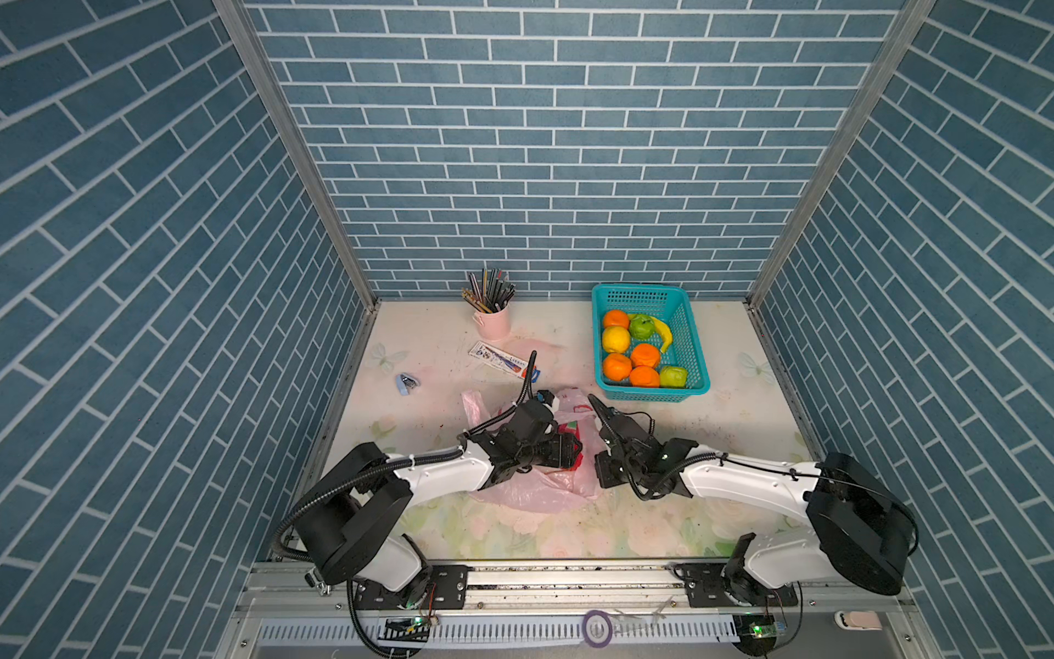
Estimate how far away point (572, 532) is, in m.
0.817
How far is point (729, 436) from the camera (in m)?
0.956
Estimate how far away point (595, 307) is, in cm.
108.9
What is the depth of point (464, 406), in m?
0.793
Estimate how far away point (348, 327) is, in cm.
115.8
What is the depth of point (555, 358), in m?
1.097
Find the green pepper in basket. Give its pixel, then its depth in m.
(642, 325), 1.097 m
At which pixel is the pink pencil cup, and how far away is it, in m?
(492, 327), 1.081 m
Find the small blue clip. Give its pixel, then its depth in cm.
(404, 381), 102.5 cm
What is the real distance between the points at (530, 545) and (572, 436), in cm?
23.5
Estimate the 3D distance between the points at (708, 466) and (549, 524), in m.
0.392
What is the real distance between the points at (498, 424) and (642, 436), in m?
0.248
